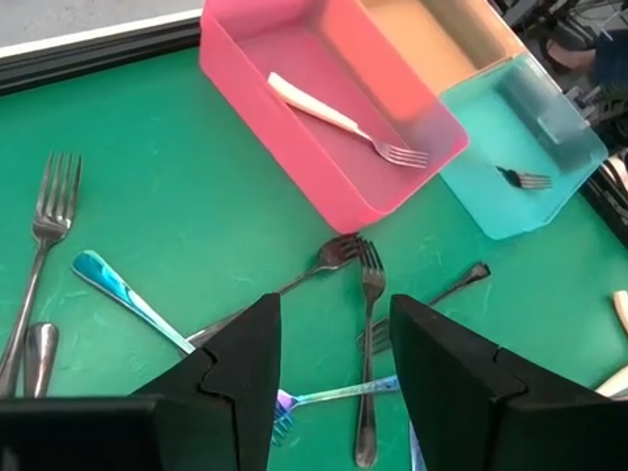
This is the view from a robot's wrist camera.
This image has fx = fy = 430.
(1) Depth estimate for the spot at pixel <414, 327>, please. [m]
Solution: 0.089
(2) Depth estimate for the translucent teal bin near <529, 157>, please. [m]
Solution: 0.634
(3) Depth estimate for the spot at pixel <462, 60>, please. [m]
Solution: 0.663
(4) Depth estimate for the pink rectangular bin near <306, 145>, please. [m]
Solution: 0.373
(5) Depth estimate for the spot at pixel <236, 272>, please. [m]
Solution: 0.354
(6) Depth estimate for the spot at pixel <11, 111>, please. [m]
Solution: 0.322
